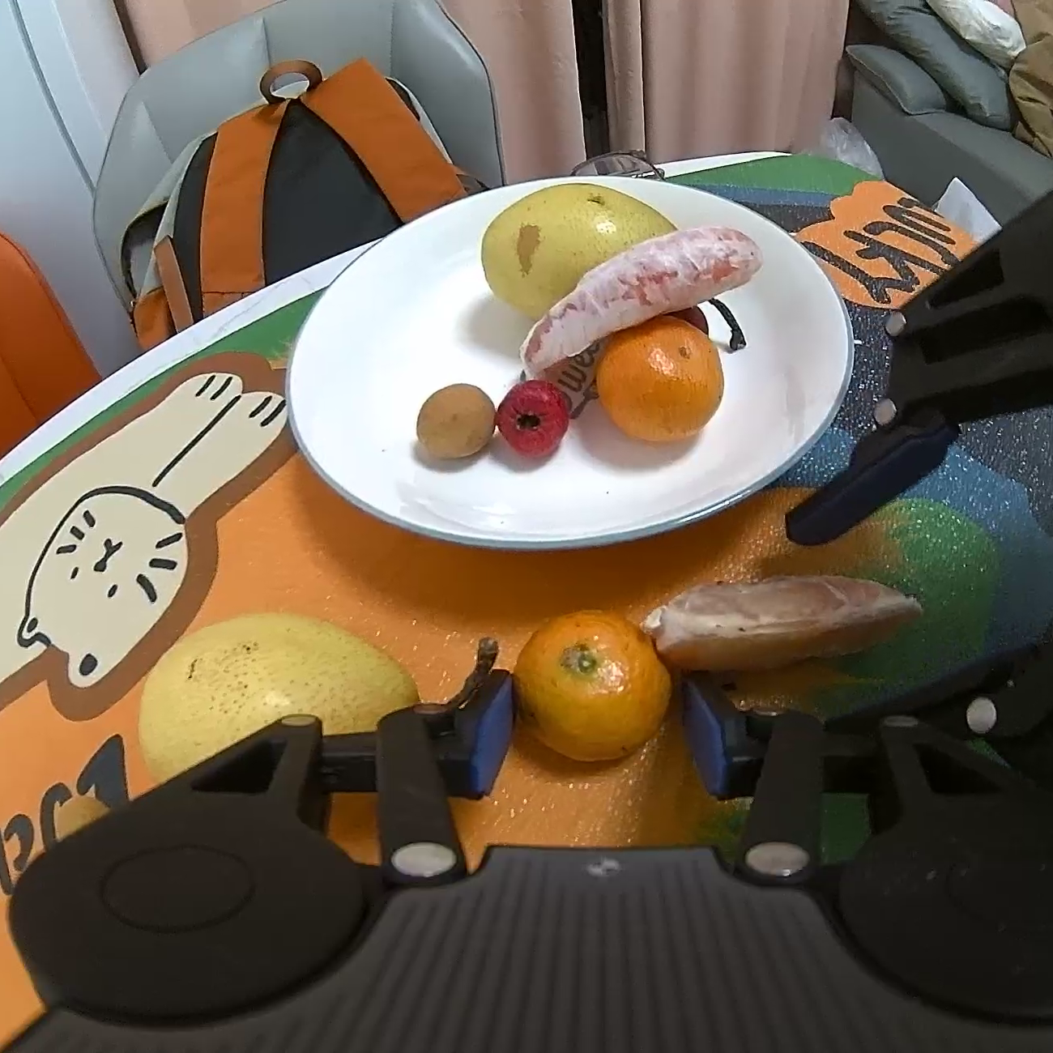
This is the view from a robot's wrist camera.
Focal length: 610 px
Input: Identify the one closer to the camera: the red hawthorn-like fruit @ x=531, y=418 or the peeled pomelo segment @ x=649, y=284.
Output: The peeled pomelo segment is closer.
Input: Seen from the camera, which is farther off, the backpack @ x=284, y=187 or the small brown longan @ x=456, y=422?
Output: The backpack.
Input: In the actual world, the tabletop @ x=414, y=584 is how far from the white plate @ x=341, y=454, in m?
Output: 0.050 meters
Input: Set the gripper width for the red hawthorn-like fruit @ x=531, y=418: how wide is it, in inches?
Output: I'd put it at 0.9 inches.
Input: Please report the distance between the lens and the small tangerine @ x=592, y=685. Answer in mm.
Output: Estimated at 140 millimeters.
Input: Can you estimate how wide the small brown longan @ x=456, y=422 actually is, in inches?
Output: It measures about 1.1 inches.
